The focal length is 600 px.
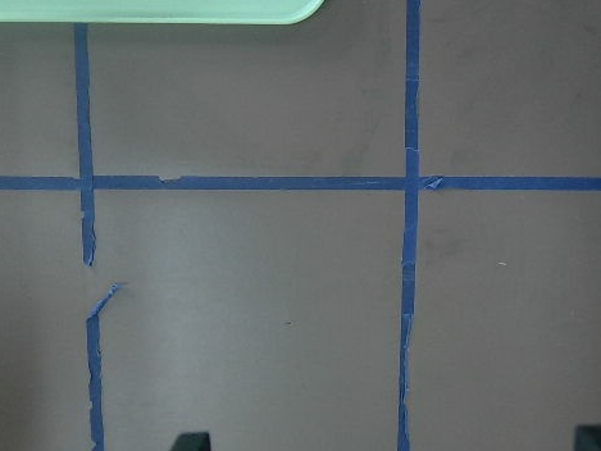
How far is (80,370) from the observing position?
0.47 metres

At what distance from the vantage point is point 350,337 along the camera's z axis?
17.98 inches

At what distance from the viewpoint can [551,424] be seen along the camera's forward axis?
45.7 centimetres

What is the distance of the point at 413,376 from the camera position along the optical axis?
1.502 feet

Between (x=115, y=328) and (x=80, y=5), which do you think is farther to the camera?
(x=115, y=328)

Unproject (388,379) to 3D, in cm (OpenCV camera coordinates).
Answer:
(6.9, 12.0, 45.9)

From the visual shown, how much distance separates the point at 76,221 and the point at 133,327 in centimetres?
9.1

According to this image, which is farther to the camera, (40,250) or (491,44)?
(40,250)

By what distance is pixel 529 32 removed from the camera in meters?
0.42

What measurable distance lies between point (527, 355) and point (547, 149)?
0.16m

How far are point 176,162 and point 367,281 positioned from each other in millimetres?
168

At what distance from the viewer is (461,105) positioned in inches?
16.92

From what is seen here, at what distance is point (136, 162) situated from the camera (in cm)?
44.8

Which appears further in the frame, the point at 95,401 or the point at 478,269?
the point at 95,401

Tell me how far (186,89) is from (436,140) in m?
0.19

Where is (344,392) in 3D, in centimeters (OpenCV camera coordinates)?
(3.4, 13.1, 46.3)

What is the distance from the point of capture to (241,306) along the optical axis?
0.46 m

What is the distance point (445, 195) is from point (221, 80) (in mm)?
185

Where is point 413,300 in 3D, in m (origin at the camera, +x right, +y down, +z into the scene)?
(0.086, 0.057, 0.450)

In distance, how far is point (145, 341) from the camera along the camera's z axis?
46.5cm

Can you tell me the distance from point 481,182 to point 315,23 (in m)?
0.17
